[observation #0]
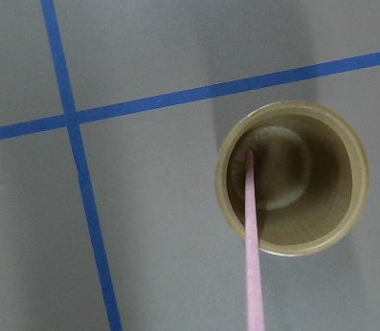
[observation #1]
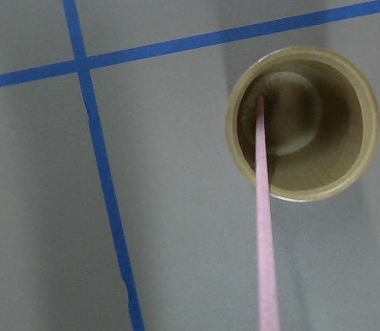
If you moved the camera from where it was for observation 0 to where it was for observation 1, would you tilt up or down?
down

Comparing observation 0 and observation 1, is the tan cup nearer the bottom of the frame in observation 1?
no

